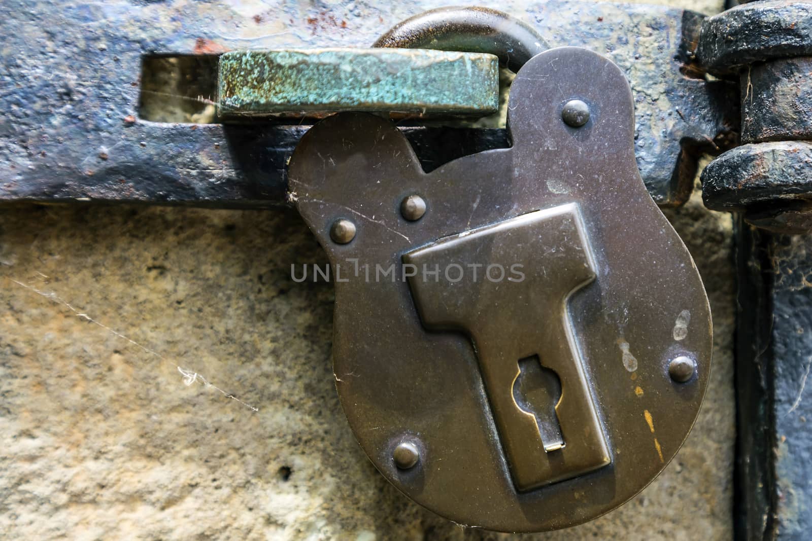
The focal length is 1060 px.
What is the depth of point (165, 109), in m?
0.228
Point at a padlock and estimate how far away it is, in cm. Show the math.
Position in the image: (510, 303)
Opposite edges: (468, 157), (575, 524)
Size in pixels = √((575 − 468)² + (524 − 157)²) = 382 px
True size ≈ 7.6 cm
Distance = focal length × true size ÷ size in pixels = 1060 × 7.6 ÷ 382 = 21.1 cm
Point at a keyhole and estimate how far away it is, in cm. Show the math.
Position in the image: (540, 399)
Opposite edges: (527, 357), (555, 449)
Size in pixels = √((555 − 527)² + (449 − 357)²) = 96 px
True size ≈ 1.9 cm
Distance = focal length × true size ÷ size in pixels = 1060 × 1.9 ÷ 96 = 21.0 cm
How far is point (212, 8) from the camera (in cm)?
21.8
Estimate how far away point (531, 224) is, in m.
0.207
